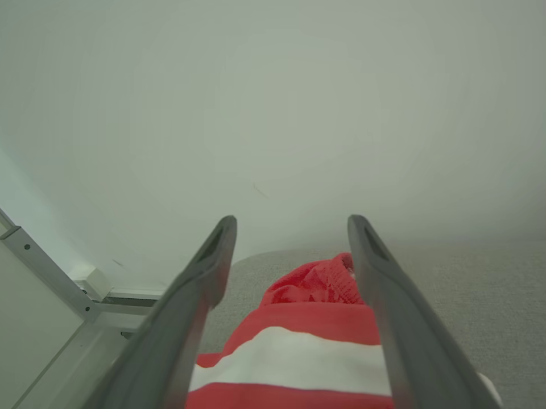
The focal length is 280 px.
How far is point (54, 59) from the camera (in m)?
0.44
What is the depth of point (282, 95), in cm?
40.0
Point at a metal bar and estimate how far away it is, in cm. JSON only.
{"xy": [16, 239], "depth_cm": 60.4}
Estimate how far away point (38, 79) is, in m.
0.46
